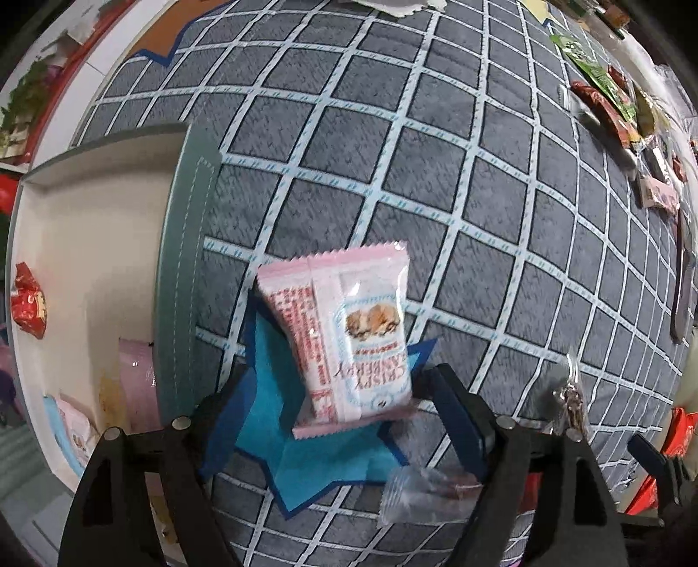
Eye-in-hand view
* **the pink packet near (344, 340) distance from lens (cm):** 9.4
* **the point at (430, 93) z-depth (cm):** 10.2
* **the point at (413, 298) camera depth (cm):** 11.0
